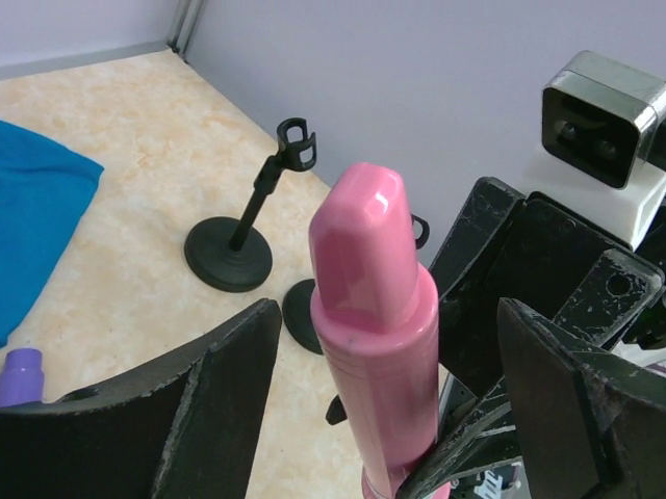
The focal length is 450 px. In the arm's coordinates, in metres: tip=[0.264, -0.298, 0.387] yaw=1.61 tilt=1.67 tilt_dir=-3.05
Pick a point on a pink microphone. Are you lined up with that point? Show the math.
Pink microphone: pixel (375, 296)
Going straight down, the gripper lands: below the picture
Gap right in the picture: about -0.021 m
Gap up in the picture: about -0.026 m (measured in the arm's xy plane; from this camera angle, the point appears above the landing spot)
Picture right, in the arm's axes = (cos(yaw), sin(yaw)) = (cos(1.61), sin(1.61)) = (-0.039, 0.999)
Picture up, in the arm's axes = (-sin(yaw), cos(yaw)) = (-0.999, -0.039)
Move = gap right * picture right + gap up * picture up = -0.021 * (-0.039, 0.999) + (-0.026) * (-0.999, -0.039) = (0.027, -0.020) m
Target = tip + move = (0.264, -0.298) + (0.027, -0.020) = (0.291, -0.318) m
Distance to move = sqrt(0.027^2 + (-0.020)^2) = 0.034 m
Lined up (within 0.02 m)? 0.034 >= 0.02, so no
